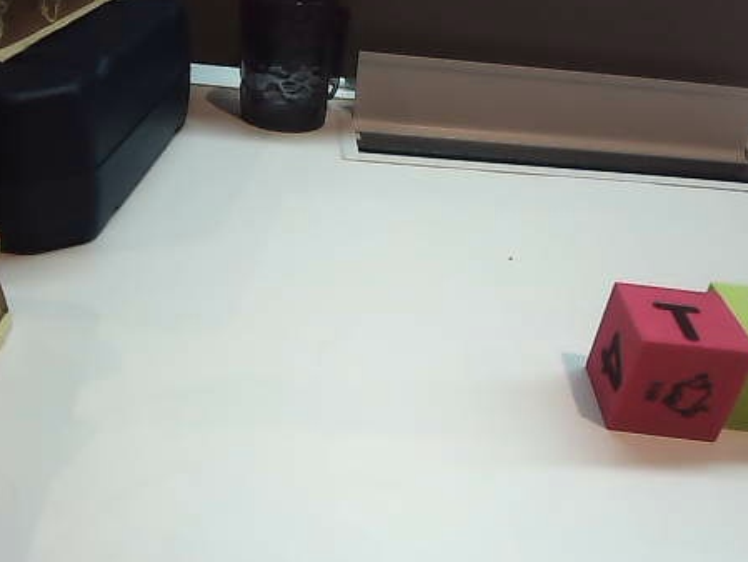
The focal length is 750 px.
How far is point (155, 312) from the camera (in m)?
0.390
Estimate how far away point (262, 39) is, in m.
0.601
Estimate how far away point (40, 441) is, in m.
0.305
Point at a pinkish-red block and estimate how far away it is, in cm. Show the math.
Position in the image: (670, 362)
Edge pixels: (663, 434), (680, 291)
Size in the image = √((680 - 663)² + (434 - 291)²) = 144 px
Real size ≈ 6.7 cm
Distance = focal length · real size / size in the image = 750 · 6.7 / 144 = 34.9 cm
